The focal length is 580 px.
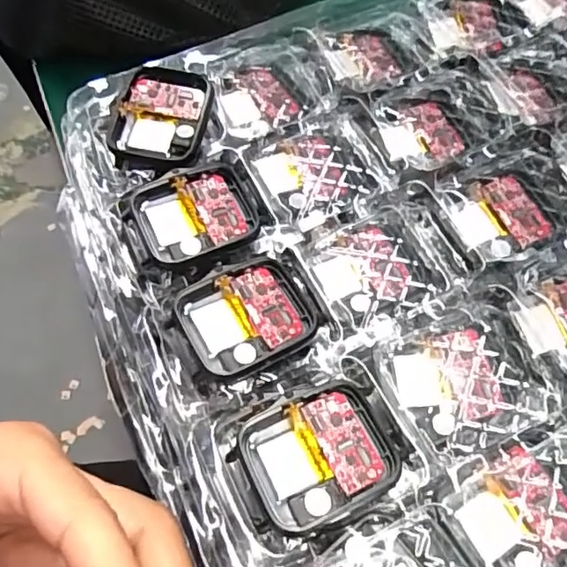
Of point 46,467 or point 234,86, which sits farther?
point 234,86

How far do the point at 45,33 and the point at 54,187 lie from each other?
907 mm

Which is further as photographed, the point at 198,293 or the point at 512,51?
the point at 512,51

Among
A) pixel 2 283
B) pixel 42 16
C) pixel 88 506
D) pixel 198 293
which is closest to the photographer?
pixel 88 506

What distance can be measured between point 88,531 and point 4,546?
0.058 m

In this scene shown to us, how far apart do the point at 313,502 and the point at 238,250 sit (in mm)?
92

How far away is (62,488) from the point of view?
17.4 cm

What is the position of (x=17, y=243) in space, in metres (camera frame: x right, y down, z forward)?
(-0.544, -0.082, 1.176)

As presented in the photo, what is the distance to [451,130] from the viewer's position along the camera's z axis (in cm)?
25.5

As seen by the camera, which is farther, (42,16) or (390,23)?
(42,16)

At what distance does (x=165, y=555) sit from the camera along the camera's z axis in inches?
7.42

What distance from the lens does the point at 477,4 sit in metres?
0.276

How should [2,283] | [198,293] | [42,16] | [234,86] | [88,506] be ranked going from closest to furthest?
[88,506], [198,293], [234,86], [42,16], [2,283]

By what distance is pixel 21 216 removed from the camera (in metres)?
1.200

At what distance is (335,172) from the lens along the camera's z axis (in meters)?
0.232

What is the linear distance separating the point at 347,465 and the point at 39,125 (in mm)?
1279

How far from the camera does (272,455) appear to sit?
0.177m

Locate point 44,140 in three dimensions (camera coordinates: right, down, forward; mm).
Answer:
(-523, -313, 1259)

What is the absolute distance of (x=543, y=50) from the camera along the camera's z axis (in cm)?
26.6

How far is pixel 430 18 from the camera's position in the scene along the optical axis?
0.273 m

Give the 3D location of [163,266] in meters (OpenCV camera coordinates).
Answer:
(-0.043, -0.006, 0.207)

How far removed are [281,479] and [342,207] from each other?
0.107m

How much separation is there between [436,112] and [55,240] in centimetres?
105.4
